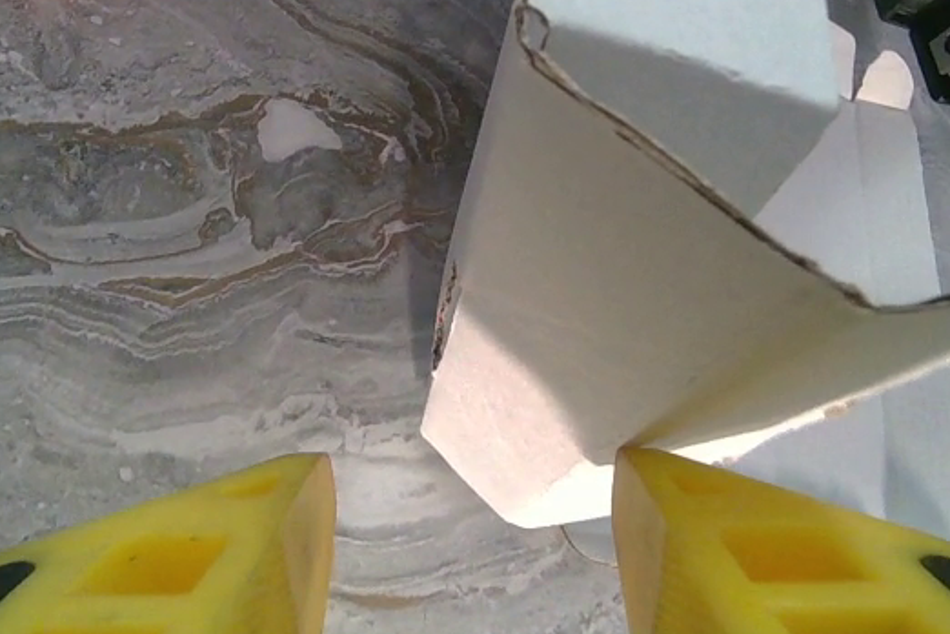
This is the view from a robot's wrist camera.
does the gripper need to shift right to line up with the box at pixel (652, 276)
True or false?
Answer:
true
